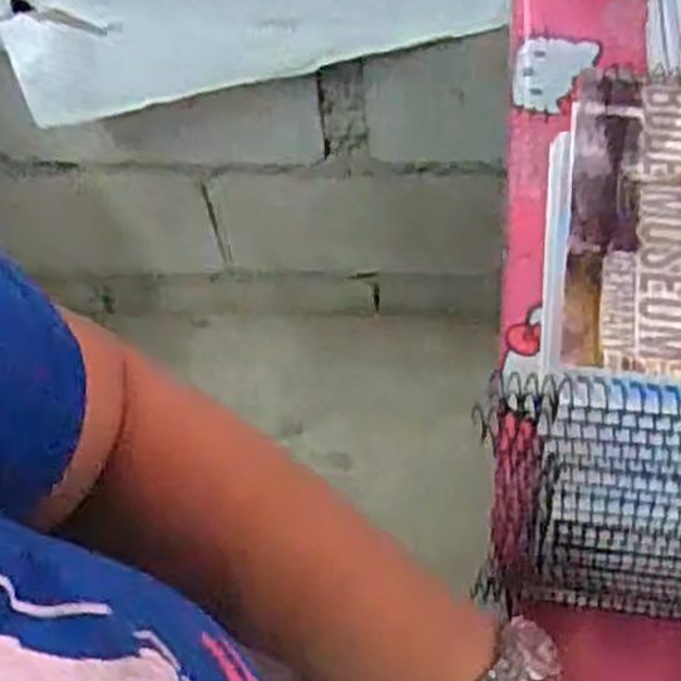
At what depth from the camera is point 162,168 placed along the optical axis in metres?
1.21

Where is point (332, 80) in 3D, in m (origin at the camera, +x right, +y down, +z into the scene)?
(-0.003, -0.282, 1.107)

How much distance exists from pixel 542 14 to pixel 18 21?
0.52 m

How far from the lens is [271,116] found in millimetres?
1132

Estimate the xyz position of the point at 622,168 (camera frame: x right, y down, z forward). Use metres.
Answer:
(0.112, -0.067, 0.377)

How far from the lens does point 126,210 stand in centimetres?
127.2

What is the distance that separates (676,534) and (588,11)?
1.626 feet

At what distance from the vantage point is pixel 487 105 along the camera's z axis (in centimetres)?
112.5

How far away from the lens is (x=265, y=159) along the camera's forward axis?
1.22 meters

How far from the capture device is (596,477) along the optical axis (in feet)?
1.23

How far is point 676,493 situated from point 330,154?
906 mm

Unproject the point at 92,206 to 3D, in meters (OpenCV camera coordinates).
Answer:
(-0.303, -0.160, 1.257)

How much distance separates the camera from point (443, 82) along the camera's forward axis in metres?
1.10

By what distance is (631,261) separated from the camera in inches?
13.86

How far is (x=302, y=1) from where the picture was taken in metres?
1.06
